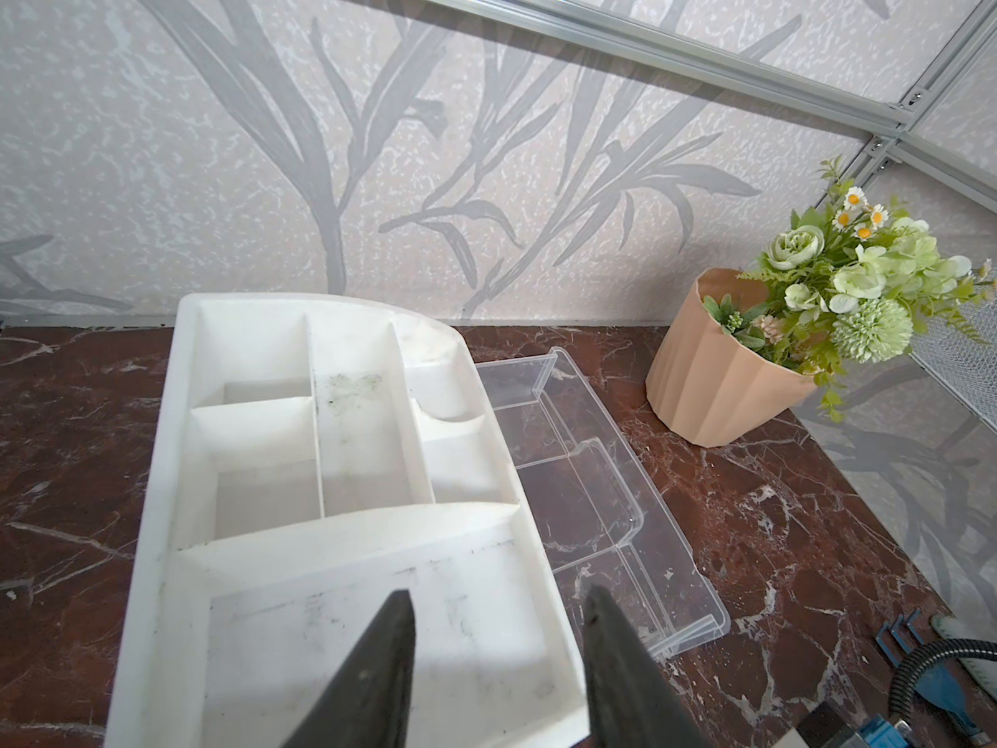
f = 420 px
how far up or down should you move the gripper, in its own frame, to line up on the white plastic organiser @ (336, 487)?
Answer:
Down by 7.7 cm.
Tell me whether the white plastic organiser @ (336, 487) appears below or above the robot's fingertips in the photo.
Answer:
Above.
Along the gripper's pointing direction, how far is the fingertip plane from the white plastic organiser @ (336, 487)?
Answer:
About 12.6 cm.
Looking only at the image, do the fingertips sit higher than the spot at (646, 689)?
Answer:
Yes.
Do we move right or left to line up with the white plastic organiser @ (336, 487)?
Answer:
Left.
